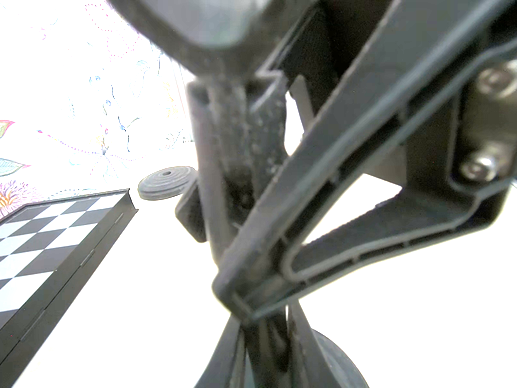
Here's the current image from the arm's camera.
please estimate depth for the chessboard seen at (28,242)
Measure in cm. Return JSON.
{"value_cm": 25.7}
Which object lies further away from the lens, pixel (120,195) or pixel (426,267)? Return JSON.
{"value": "pixel (120,195)"}
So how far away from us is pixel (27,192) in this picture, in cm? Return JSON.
{"value_cm": 39.3}
